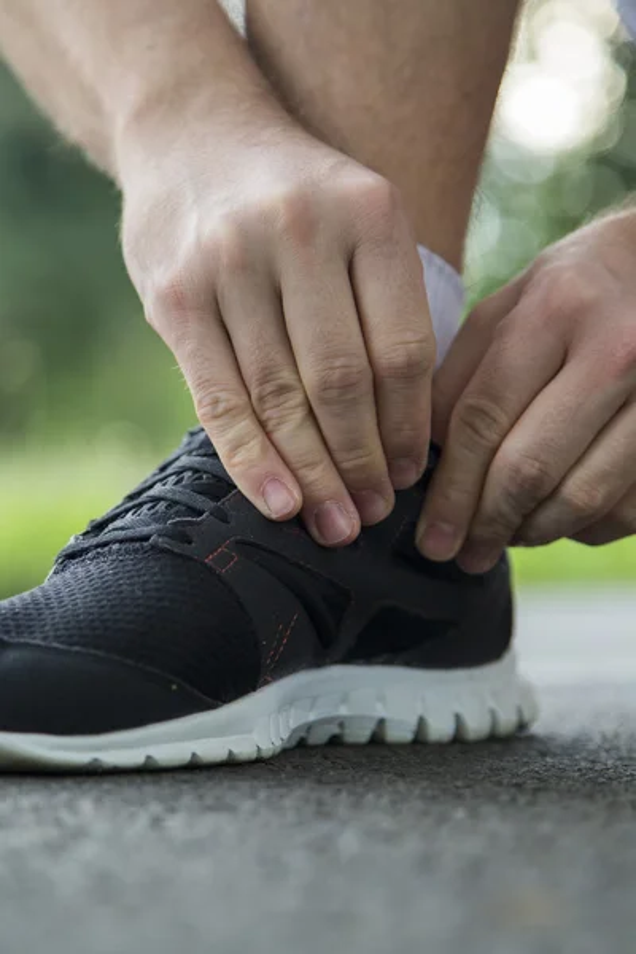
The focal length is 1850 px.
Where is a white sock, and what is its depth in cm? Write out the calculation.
Position in the image: (442, 298)
Opposite edges: (433, 252), (442, 358)
Size in pixels = √((442 − 433)² + (358 − 252)²) = 106 px
Real size ≈ 4.2 cm
Distance from the camera = focal length × real size / size in pixels = 1850 × 4.2 / 106 = 73.3 cm
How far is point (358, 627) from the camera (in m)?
0.700
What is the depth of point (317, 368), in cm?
61.3
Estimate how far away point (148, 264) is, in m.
0.637
